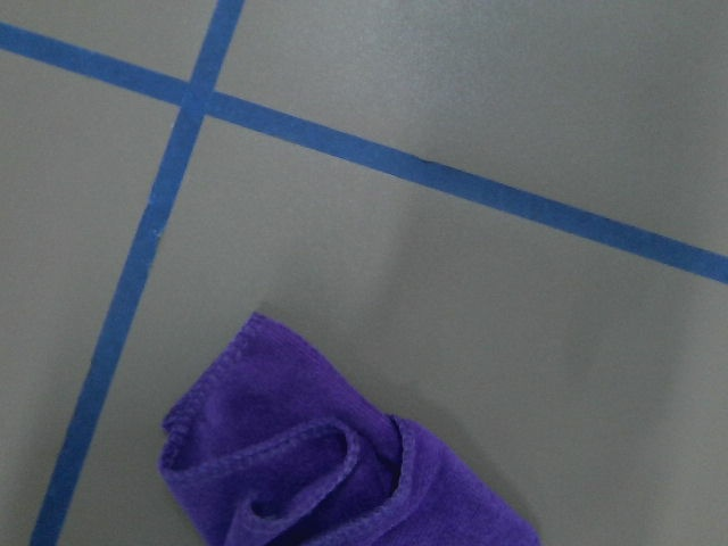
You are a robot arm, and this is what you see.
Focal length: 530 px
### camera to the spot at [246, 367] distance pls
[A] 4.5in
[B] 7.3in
B

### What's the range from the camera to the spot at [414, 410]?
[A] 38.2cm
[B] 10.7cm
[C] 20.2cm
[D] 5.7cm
C

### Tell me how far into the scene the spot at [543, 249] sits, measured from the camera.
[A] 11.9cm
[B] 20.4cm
B

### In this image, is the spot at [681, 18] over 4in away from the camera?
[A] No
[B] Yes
B

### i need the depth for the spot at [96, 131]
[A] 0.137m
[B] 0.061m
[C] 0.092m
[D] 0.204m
D

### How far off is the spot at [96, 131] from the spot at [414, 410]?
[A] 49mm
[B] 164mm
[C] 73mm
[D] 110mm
B

